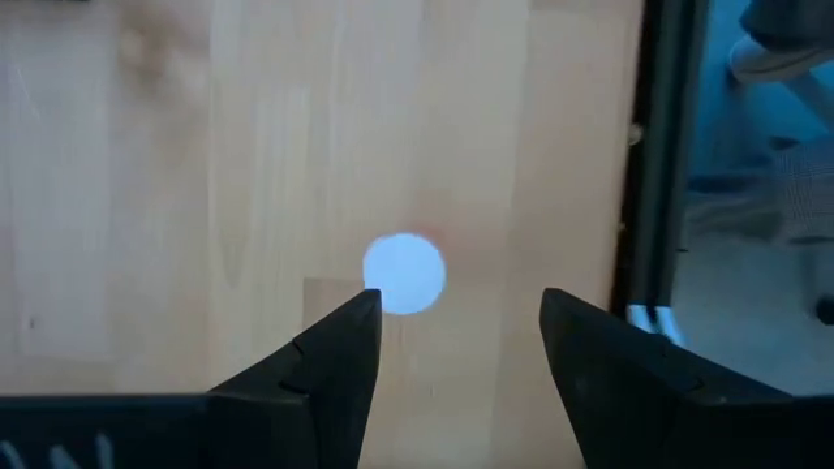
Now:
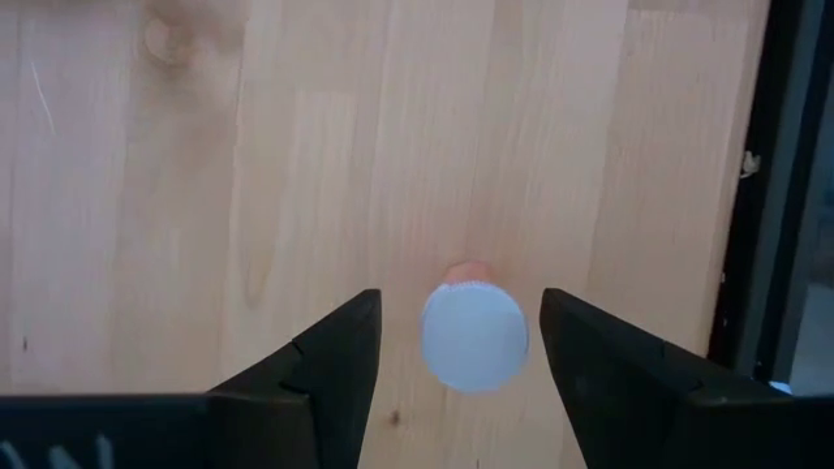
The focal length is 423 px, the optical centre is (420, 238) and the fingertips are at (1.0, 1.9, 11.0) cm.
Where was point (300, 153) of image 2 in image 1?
[265, 144]
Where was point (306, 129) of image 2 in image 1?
[270, 123]
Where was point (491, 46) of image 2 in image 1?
[420, 44]
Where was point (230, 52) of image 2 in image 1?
[197, 56]
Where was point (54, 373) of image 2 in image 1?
[59, 346]
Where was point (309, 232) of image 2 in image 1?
[277, 216]
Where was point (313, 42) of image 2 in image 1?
[270, 45]
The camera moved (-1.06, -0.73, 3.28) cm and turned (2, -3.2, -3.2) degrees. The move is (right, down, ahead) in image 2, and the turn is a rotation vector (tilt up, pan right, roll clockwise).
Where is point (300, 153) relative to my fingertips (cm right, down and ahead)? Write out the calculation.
In image 1: (265, 144)
Lens distortion: small
Without the rotation = (265, 144) rotated by (-2, 3.2, 3.2) degrees = (297, 153)
Shift in x = 297 − 300 = -3 px, too small to triangulate
Estimated depth ≈ 16.4 cm
Right of the camera = (x − centre x) × depth ÷ focal length = (300 − 420) × 16.4 ÷ 423 = -4.7 cm
Down from the camera = (y − centre y) × depth ÷ focal length = (153 − 238) × 16.4 ÷ 423 = -3.3 cm
Offset = (right, down, depth) − fingertips = (-4.7, -3.3, 16.4) − (1.0, 1.9, 11.0) = (-5.7, -5.2, 5.4) cm
Between the fingers? no
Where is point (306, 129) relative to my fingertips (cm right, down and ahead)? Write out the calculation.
In image 1: (270, 123)
Lens distortion: small
Without the rotation = (270, 123) rotated by (-2, 3.2, 3.2) degrees = (303, 133)
Shift in y = 133 − 129 = 4 px, too small to triangulate
Estimated depth ≈ 16.3 cm
Right of the camera = (x − centre x) × depth ÷ focal length = (306 − 420) × 16.3 ÷ 423 = -4.4 cm
Down from the camera = (y − centre y) × depth ÷ focal length = (129 − 238) × 16.3 ÷ 423 = -4.2 cm
Offset = (right, down, depth) − fingertips = (-4.4, -4.2, 16.3) − (1.0, 1.9, 11.0) = (-5.4, -6.1, 5.3) cm
Between the fingers? no
